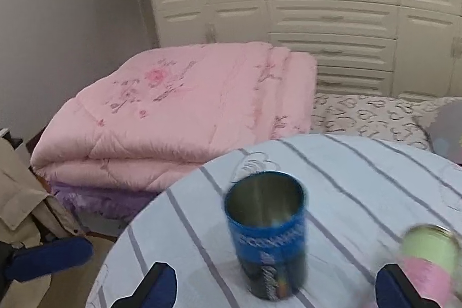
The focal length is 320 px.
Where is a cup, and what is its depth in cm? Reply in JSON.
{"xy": [264, 206], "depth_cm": 26.7}
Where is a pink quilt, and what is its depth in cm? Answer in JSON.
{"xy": [177, 107], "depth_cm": 95.6}
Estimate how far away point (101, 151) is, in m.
0.866
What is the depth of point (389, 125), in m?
1.326
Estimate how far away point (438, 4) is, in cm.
144.5
